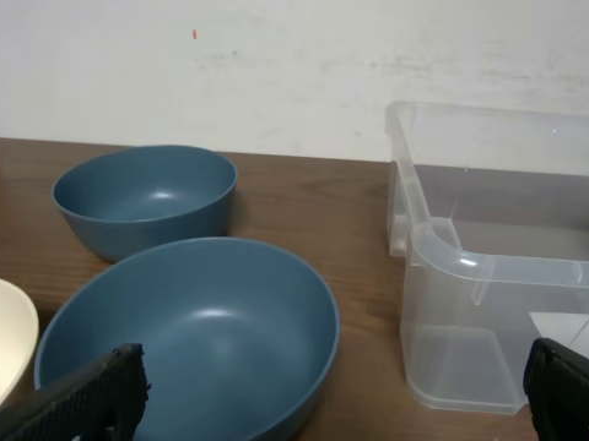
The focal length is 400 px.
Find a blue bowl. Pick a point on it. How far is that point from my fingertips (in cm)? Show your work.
Where the fingertips would meet: pixel (324, 362), depth ≈ 9.5 cm
Blue bowl: pixel (144, 197), depth ≈ 46.2 cm
Forward = object depth - fingertip depth = 46.2 - 9.5 = 36.7 cm
Right of the fingertips ≈ -21.3 cm
Down from the fingertips ≈ -6.1 cm
Total distance = √(forward² + right² + down²) = √(36.7² + (-21.3)² + (-6.1)²) = 42.9 cm
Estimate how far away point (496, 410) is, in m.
0.267
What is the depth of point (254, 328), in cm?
31.2
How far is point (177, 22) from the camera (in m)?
0.517
